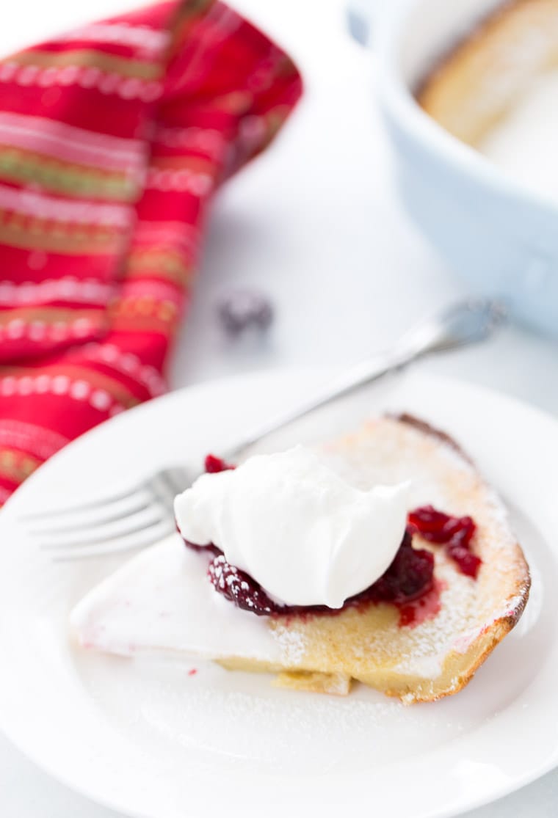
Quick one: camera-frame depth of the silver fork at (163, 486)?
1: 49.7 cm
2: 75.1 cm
1
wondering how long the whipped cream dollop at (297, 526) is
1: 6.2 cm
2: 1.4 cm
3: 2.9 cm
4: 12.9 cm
1
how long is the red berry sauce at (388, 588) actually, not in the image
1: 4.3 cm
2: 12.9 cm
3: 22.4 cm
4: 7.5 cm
4
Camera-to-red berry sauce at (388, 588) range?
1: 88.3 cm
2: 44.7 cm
2
